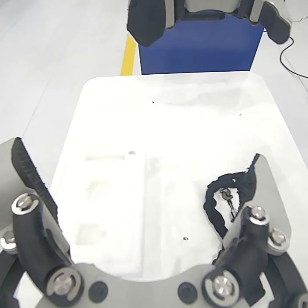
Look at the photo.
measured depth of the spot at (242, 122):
57.1 centimeters.
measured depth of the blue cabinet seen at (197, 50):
70.0 centimeters.
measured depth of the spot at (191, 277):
6.4 centimeters.
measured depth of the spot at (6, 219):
8.1 centimeters.
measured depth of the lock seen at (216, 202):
44.1 centimeters.
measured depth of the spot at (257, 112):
58.7 centimeters.
